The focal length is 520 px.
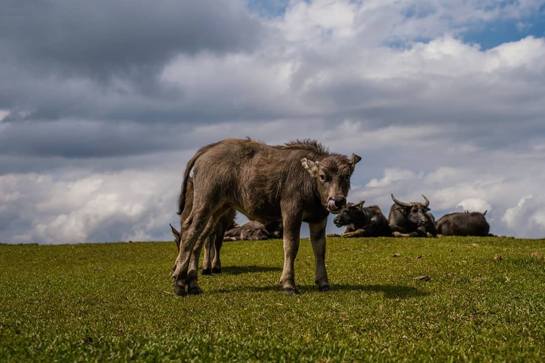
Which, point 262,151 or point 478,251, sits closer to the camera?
point 262,151

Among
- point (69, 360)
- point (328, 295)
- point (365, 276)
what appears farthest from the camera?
point (365, 276)

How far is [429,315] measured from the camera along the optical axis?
8.80 meters

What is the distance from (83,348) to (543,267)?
13.0m

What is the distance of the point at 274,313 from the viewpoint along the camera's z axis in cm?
904

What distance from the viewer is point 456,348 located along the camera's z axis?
270 inches

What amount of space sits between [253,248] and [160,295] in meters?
11.0

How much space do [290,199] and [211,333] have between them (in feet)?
14.5

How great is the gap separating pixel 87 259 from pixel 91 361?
16911mm

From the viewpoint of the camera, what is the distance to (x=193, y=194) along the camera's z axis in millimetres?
14922

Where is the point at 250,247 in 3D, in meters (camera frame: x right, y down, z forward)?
(-0.97, 2.92, 23.03)

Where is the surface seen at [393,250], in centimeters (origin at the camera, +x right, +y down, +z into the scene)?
(480, 274, 2077)

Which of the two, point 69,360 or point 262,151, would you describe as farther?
point 262,151

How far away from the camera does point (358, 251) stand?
20.8 metres

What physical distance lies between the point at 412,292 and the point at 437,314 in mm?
2444

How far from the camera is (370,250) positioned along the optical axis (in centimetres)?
2081

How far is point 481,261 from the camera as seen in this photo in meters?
16.0

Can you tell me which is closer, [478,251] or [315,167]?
[315,167]

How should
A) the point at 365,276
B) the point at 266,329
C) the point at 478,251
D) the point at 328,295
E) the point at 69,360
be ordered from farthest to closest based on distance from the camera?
1. the point at 478,251
2. the point at 365,276
3. the point at 328,295
4. the point at 266,329
5. the point at 69,360

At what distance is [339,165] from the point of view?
11055mm

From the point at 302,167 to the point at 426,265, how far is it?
6316 millimetres

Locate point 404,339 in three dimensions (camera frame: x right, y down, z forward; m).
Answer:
(1.85, 2.21, 7.31)

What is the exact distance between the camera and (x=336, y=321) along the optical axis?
8258mm
